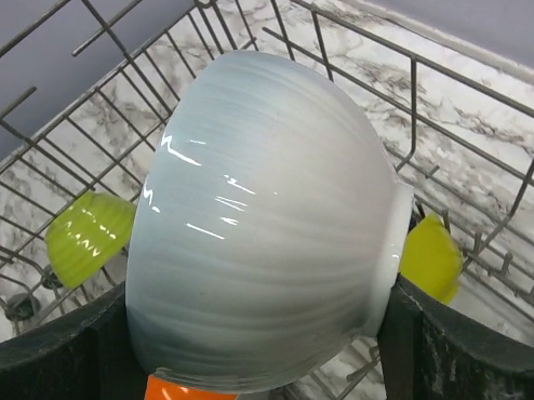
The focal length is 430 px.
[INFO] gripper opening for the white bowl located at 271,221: 0.07 metres
